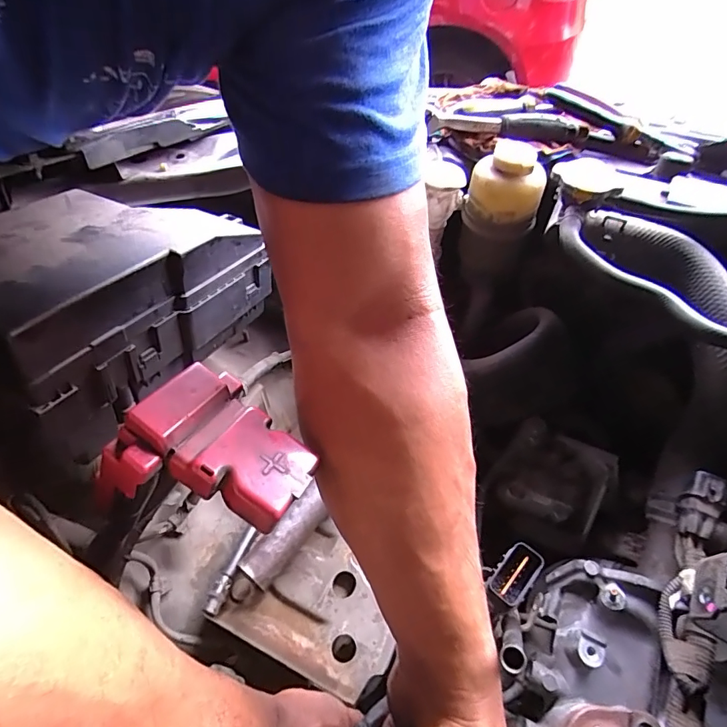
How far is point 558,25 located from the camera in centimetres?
197.6

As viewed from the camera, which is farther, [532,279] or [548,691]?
[532,279]

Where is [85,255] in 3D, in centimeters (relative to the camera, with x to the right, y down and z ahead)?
(-18.0, -7.0, 29.8)

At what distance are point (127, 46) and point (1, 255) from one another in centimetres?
16.9

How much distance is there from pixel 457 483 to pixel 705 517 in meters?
0.19

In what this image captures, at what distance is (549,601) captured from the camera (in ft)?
1.18

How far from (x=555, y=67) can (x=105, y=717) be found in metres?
2.51

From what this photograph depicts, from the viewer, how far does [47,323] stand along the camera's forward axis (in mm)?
251

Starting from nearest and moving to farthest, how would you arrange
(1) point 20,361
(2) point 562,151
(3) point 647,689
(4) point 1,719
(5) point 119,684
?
(4) point 1,719 → (5) point 119,684 → (1) point 20,361 → (3) point 647,689 → (2) point 562,151

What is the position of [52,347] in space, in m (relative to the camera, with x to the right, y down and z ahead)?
(-0.174, -0.009, 0.258)

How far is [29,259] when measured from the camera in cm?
28.6

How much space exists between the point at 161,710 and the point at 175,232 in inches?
12.67

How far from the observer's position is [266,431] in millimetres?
263

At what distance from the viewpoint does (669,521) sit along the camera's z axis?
39.8cm

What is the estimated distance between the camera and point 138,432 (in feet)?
0.78

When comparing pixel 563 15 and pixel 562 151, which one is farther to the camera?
pixel 563 15

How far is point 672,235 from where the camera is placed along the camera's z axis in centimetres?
38.4

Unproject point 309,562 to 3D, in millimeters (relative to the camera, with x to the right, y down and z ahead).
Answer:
(-49, 179, 414)

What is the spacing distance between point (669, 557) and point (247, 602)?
1.187ft

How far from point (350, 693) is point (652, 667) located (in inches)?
8.46

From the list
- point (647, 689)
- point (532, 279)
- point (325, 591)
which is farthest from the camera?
point (532, 279)

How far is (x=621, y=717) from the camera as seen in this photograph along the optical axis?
10.56 inches

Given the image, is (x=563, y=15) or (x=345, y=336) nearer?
(x=345, y=336)
